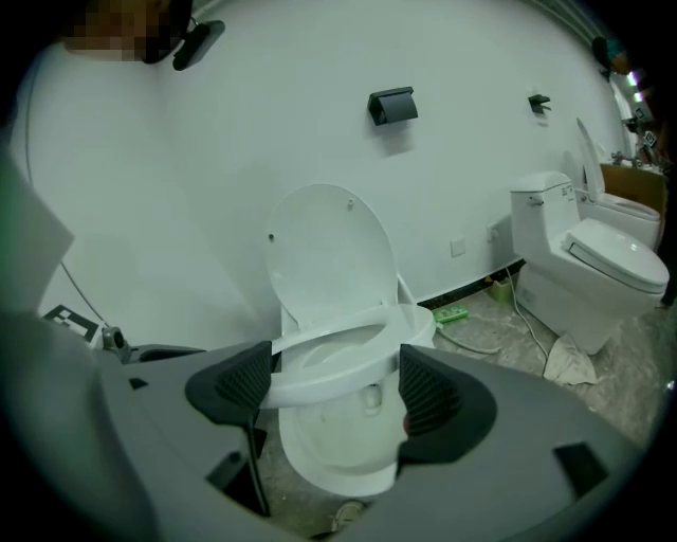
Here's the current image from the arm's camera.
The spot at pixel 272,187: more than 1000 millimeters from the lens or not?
Nope.
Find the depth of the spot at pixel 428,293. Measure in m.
The camera is 0.831 meters from the spot at pixel 428,293.
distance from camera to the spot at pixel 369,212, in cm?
Looks like 39.3 centimeters.
